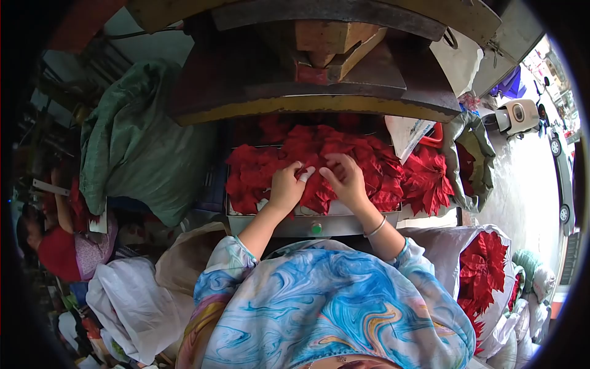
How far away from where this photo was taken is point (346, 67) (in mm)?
178

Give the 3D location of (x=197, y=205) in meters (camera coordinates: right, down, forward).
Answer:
(-0.392, 0.083, 0.650)

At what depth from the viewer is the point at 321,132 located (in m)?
0.499

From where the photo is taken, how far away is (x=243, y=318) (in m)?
0.204

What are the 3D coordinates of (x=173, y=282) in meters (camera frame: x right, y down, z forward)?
(-0.487, 0.380, 0.541)

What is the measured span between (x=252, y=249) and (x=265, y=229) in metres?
0.051

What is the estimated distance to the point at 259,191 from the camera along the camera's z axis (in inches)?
20.22

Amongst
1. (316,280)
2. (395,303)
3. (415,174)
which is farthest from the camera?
(415,174)

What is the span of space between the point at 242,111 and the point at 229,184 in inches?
11.70

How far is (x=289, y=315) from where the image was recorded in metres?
0.213

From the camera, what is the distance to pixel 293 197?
404 mm

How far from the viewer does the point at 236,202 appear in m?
0.488

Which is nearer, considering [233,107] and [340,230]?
[233,107]

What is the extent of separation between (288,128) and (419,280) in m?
0.492

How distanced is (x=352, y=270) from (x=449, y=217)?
1427 millimetres

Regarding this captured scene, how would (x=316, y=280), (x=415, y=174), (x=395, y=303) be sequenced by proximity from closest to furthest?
(x=395, y=303) < (x=316, y=280) < (x=415, y=174)

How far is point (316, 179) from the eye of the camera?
0.421 m

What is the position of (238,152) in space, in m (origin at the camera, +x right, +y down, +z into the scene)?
(-0.170, -0.090, 0.510)

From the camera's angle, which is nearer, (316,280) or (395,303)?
(395,303)

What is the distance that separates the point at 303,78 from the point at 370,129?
418 millimetres

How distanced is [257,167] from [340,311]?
1.319 ft

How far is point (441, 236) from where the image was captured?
0.459 metres

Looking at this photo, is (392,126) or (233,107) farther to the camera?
(392,126)
